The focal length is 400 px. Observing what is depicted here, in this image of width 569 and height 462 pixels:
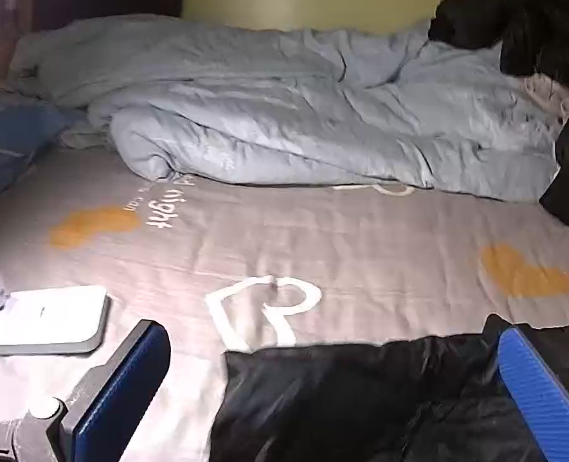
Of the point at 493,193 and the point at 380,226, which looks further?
the point at 493,193

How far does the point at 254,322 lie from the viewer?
378mm

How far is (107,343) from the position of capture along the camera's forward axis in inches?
12.85

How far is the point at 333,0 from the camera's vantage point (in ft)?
2.807

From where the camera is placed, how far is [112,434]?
7.4cm

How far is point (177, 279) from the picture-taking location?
428 mm

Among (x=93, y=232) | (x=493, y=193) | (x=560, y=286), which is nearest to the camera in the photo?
(x=560, y=286)

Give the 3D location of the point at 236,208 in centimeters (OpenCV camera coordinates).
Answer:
(-7.1, -3.2, 57.7)

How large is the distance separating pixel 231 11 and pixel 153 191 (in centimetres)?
58.3

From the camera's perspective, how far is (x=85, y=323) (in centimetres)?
32.6

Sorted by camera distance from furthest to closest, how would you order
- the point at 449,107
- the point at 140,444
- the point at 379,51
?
1. the point at 379,51
2. the point at 449,107
3. the point at 140,444

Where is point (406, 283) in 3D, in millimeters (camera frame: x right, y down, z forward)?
(137, 61, 433)

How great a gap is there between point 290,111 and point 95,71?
42.4 centimetres

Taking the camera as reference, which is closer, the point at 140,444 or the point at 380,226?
the point at 140,444

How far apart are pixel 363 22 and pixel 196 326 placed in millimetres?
831

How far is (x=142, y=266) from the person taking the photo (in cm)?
44.1

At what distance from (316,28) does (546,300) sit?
2.657 feet

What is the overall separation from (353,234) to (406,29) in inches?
24.53

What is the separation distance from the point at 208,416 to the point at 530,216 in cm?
56.8

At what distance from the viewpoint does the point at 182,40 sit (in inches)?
30.15

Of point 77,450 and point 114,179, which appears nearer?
point 77,450

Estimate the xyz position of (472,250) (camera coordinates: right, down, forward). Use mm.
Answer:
(249, 28, 486)

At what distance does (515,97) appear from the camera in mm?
682
